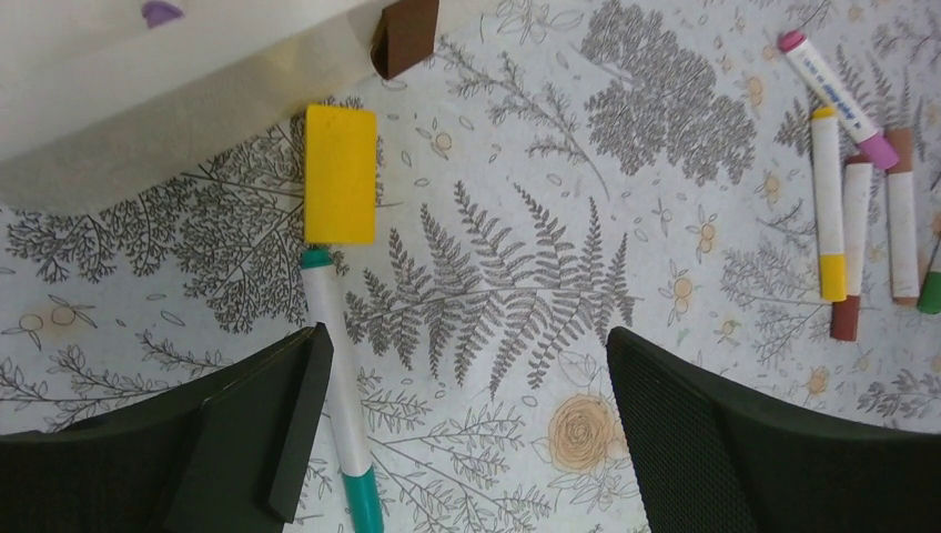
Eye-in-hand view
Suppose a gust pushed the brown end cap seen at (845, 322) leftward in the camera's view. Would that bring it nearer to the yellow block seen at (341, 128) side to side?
yes
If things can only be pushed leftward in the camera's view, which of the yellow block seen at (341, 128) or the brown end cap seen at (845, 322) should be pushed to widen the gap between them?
the yellow block
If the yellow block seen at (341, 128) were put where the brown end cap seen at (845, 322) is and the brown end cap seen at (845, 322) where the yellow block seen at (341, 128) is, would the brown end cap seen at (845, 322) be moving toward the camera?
yes
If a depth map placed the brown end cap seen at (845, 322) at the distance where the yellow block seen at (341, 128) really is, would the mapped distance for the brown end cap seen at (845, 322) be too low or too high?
too low
